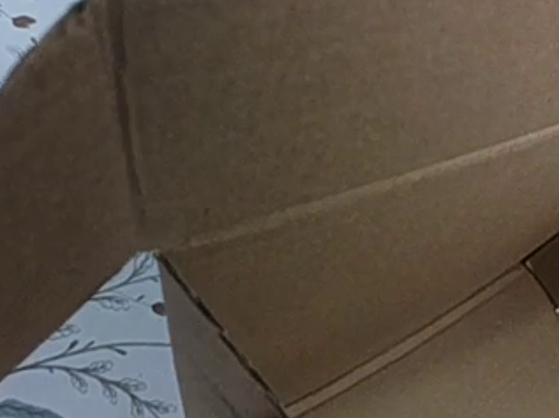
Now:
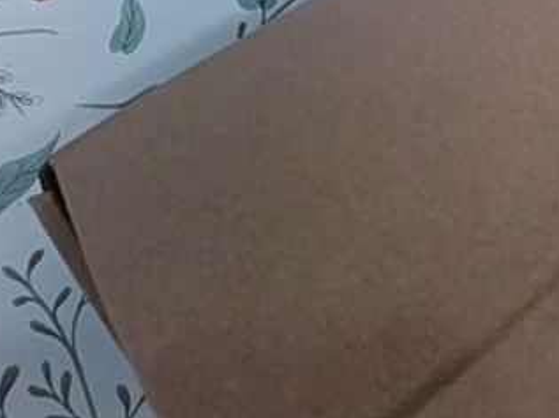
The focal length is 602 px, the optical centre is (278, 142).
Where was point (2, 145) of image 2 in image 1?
out of view
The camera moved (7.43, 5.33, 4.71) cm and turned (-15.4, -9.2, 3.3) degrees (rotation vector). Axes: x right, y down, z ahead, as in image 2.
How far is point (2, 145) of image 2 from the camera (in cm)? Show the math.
Same point in image 1: out of view, so can't triangulate
Estimated depth ≈ 17.0 cm
